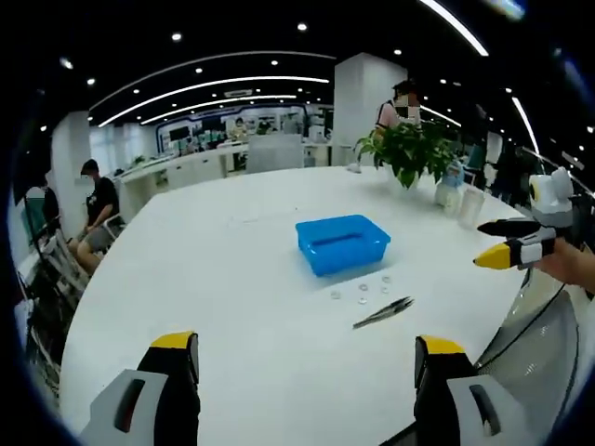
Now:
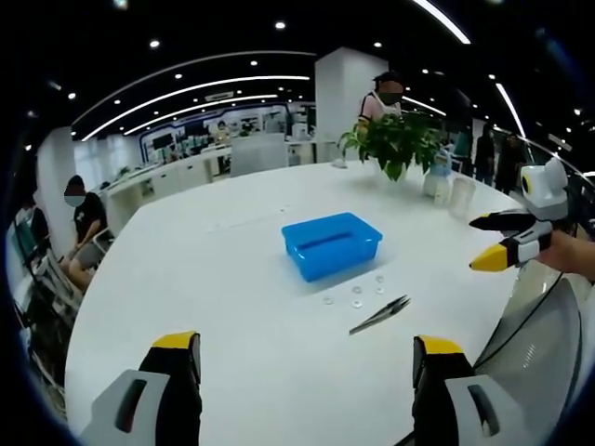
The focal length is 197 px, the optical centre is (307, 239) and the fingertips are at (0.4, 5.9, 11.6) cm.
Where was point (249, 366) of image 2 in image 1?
[253, 357]
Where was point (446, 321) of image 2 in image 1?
[448, 324]
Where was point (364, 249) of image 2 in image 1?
[373, 250]
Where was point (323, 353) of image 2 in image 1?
[327, 346]
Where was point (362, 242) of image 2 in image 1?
[371, 244]
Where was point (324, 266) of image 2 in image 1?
[334, 263]
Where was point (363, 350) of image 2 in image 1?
[365, 345]
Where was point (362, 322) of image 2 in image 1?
[366, 317]
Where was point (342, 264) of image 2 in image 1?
[351, 262]
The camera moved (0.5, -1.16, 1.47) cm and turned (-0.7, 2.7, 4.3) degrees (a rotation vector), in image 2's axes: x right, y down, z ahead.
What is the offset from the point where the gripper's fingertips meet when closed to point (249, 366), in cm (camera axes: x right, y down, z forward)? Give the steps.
Same point in image 1: (253, 357)
Lens distortion: too large to triangulate
Depth by eye ≈ 21.2 cm
Right of the camera ≈ -7.6 cm
Down from the camera ≈ 16.7 cm
From the fingertips = (right, down, depth) − fingertips = (-7.6, 16.7, 21.2) − (0.4, 5.9, 11.6) = (-8.0, 10.8, 9.6) cm
Between the fingers? no
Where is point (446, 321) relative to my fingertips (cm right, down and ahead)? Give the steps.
Same point in image 1: (448, 324)
Lens distortion: too large to triangulate
Depth by eye ≈ 24.3 cm
Right of the camera ≈ 22.9 cm
Down from the camera ≈ 13.4 cm
From the fingertips = (right, down, depth) − fingertips = (22.9, 13.4, 24.3) − (0.4, 5.9, 11.6) = (22.5, 7.5, 12.7) cm
Between the fingers? no
